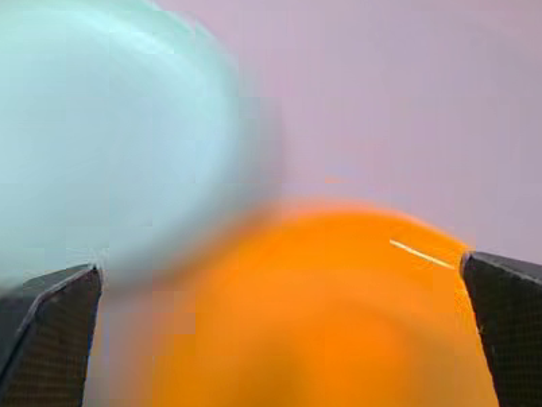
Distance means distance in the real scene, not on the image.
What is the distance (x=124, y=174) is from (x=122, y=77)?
0.067 m

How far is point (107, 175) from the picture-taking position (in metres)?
0.256

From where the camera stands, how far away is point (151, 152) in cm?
26.9

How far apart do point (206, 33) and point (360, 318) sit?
0.667ft

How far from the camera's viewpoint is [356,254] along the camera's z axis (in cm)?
25.2

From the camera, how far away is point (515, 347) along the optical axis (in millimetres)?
87

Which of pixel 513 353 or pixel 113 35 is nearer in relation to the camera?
pixel 513 353

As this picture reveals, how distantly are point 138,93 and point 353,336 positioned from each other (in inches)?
6.72

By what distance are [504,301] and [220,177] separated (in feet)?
0.601

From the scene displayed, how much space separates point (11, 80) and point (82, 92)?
3.7 centimetres

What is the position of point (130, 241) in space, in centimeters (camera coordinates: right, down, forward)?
(-6.2, 1.7, 23.1)

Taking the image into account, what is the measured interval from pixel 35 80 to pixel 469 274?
0.828 ft

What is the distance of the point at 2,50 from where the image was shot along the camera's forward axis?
0.284 m

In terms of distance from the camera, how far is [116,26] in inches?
12.02

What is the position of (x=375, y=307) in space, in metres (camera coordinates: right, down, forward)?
(0.046, 0.047, 0.237)

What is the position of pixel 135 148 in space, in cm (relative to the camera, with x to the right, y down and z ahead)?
(-6.9, -2.7, 26.9)

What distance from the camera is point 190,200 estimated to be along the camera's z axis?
0.250 metres

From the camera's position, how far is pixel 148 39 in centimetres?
30.4

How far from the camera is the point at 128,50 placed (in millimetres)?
303
